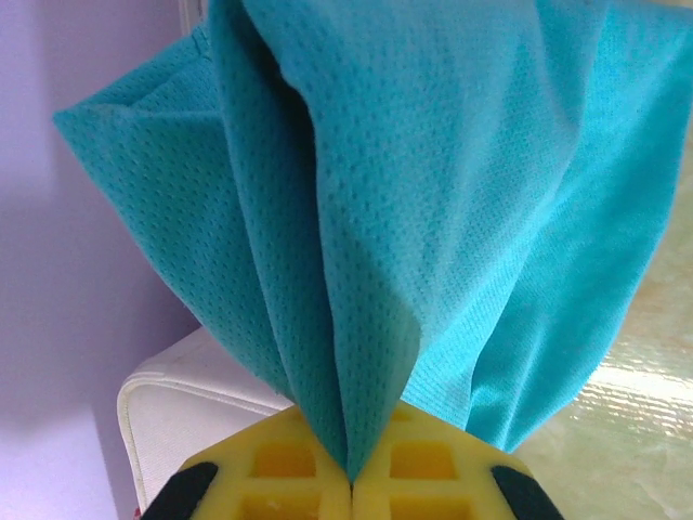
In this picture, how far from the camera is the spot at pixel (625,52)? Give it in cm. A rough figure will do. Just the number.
16
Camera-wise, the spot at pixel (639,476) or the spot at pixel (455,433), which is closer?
spot at pixel (455,433)
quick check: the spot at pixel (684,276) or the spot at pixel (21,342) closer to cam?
spot at pixel (684,276)
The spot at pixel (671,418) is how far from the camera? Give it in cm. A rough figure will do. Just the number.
24
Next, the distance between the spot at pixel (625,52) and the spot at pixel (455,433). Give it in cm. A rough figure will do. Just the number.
16
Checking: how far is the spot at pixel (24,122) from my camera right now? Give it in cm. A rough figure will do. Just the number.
25
